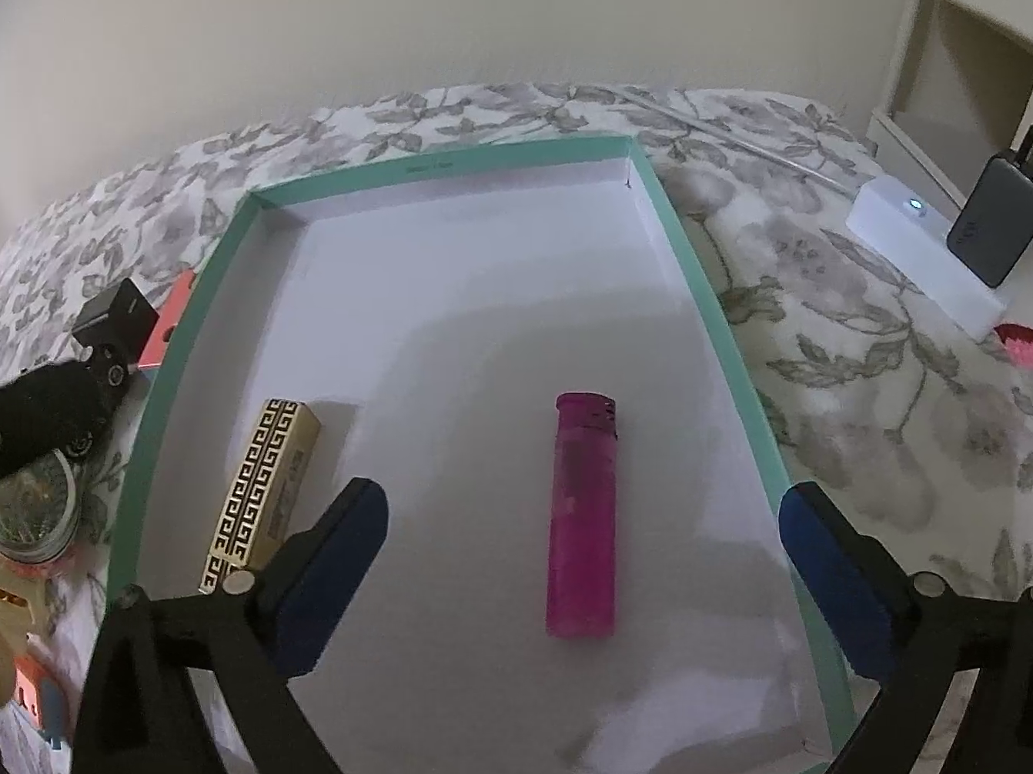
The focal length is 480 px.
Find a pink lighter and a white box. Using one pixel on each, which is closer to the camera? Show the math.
Pink lighter: at (583, 518), depth ≈ 13.7 cm
White box: at (926, 256), depth ≈ 21.5 cm
Depths: 13.7 < 21.5
Answer: pink lighter
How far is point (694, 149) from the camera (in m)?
0.302
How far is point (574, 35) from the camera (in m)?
0.361
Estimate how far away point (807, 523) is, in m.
0.090
